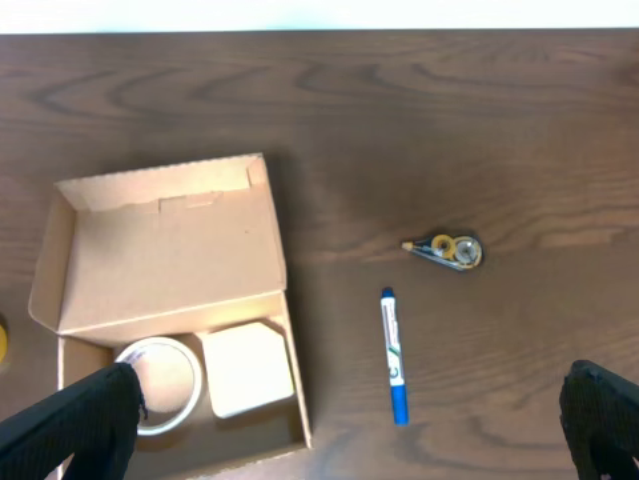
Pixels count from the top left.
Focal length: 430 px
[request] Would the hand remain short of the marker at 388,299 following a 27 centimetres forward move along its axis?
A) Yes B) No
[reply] A
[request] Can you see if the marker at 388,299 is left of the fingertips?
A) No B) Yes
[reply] A
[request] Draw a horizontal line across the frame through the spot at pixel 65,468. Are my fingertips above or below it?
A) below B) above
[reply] B
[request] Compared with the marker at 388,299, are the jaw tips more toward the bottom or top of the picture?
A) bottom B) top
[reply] A
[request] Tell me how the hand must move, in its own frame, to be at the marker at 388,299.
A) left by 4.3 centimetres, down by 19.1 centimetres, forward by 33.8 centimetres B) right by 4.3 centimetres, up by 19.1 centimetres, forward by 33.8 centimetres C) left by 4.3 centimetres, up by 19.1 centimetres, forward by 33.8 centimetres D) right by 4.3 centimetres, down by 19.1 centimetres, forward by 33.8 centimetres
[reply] D
